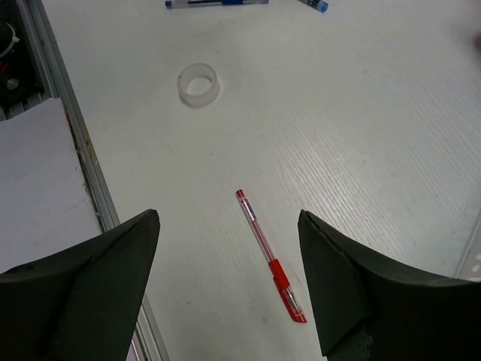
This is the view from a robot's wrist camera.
Question: left/right distance from the fingertips to the tape roll
A. right 5.3 centimeters
B. left 5.3 centimeters
Answer: B.

Question: Tell me whether the red pen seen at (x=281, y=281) is left or right of the end effector.
A. right
B. left
Answer: A.

Question: Determine the axial distance between the fingertips and the tape roll.
A. 15.2 centimeters
B. 27.1 centimeters
C. 8.6 centimeters
Answer: B.

